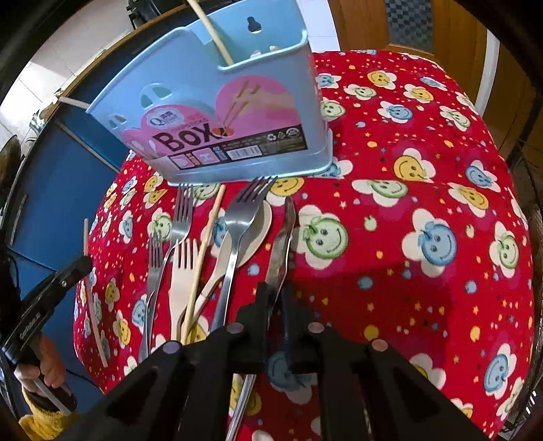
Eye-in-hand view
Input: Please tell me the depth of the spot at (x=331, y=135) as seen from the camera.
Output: 6.7 in
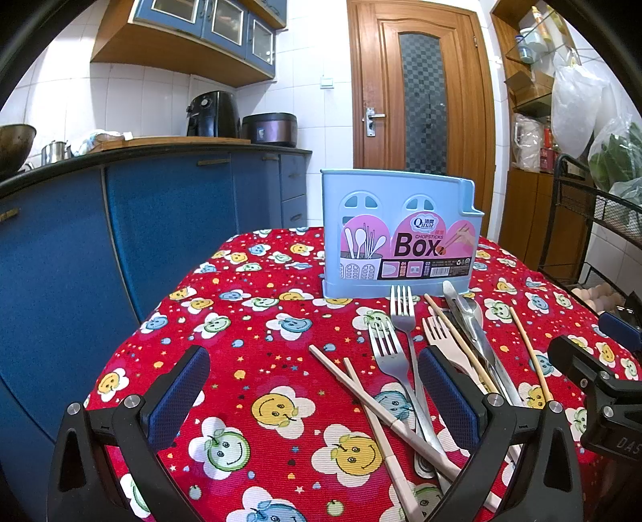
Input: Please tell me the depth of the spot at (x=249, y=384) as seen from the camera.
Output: 6.2 in
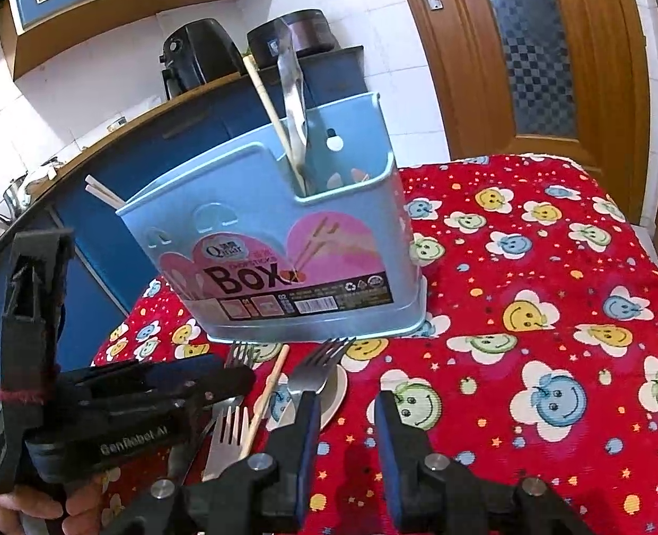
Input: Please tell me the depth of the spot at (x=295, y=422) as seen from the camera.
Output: 3.7 in
